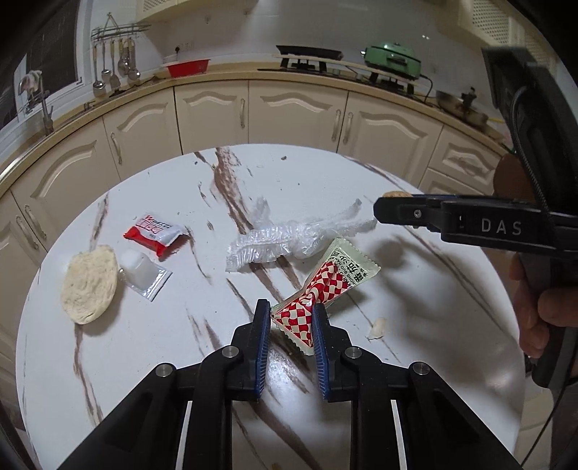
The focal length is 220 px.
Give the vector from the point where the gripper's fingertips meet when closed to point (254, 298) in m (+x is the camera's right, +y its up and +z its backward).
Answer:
(-0.030, 0.003, -0.049)

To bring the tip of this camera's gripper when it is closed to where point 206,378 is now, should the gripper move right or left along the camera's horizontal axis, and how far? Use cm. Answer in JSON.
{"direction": "left", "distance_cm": 2.8}

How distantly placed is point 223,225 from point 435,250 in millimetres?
238

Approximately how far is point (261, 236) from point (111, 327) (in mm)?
159

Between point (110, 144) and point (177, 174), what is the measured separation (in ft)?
2.23

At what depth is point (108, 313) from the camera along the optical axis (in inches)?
6.07

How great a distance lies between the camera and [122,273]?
0.594 feet

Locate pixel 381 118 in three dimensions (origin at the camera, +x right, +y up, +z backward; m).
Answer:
(0.360, 0.559, -0.762)

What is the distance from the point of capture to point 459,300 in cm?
18.9

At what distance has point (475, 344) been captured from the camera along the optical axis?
15.7 centimetres

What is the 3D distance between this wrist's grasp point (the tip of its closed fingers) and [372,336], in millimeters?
75

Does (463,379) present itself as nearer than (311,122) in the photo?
Yes

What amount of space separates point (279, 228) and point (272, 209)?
57 millimetres

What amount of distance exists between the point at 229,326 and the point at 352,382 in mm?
115

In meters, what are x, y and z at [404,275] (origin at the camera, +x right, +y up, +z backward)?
(0.108, -0.017, -0.205)

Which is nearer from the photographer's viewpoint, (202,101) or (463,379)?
(463,379)

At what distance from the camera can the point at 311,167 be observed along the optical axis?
32.6 centimetres

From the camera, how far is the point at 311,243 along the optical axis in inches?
7.63

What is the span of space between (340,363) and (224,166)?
315 mm

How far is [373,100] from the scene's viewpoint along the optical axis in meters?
0.71

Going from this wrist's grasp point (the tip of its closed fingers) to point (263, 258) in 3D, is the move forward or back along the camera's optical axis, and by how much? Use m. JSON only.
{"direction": "forward", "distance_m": 0.066}

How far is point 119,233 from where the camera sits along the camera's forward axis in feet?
0.70

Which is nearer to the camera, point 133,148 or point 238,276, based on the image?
point 238,276

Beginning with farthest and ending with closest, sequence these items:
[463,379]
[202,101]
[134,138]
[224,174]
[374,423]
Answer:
[202,101]
[134,138]
[224,174]
[463,379]
[374,423]

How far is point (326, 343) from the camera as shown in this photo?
0.295ft

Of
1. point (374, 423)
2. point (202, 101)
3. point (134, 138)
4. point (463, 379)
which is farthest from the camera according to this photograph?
point (202, 101)

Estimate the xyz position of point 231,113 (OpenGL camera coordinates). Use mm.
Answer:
(-278, 655, -879)
